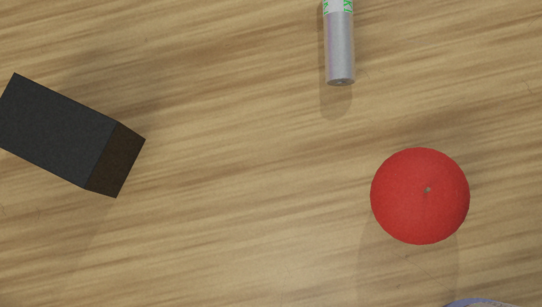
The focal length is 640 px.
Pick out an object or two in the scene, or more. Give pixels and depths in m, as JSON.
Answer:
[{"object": "battery", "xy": [339, 43], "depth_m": 0.436}, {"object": "box", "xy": [66, 137], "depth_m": 0.400}]

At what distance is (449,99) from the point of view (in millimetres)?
443

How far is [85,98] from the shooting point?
18.43 inches

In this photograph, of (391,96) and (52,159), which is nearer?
(52,159)

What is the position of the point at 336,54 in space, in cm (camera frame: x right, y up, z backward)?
(4.4, 6.7, -43.5)

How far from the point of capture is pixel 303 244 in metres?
0.436

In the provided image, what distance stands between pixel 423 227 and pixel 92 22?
0.921 feet

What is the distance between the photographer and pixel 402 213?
1.254 feet

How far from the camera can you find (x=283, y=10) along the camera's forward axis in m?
0.465

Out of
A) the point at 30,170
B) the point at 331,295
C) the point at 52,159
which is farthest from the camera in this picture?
the point at 30,170

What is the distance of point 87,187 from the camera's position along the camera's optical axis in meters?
0.397

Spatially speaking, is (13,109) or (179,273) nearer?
(13,109)

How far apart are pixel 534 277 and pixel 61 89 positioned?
35.4cm

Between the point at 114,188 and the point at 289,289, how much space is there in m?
0.138

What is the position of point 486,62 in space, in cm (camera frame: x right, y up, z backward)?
(15.0, 6.3, -44.5)

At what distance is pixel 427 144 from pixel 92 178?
0.732 ft

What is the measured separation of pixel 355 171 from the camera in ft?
1.448

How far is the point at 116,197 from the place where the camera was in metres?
0.452
